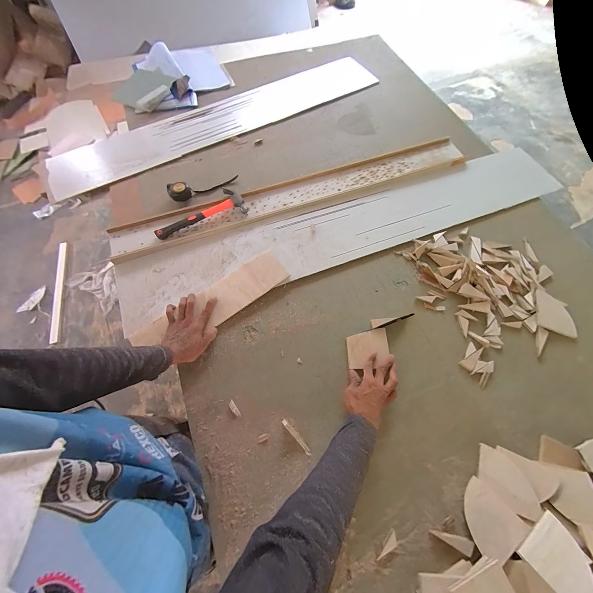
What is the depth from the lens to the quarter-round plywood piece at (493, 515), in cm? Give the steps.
Edges: (464, 492), (520, 545)
True size across the line of sight ≈ 14.6 cm
Size in the image = sqrt((520 - 464)^2 + (545 - 492)^2) = 77 px
Focal length ≈ 250 px
Depth = focal length * true size / size in the image = 250 * 14.6 / 77 = 47.4 cm
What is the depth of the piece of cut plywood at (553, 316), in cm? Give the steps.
Edges: (537, 289), (576, 338)
True size across the line of sight ≈ 16.4 cm
Size in the image = sqrt((576 - 537)^2 + (338 - 289)^2) = 63 px
Depth = focal length * true size / size in the image = 250 * 16.4 / 63 = 65.1 cm
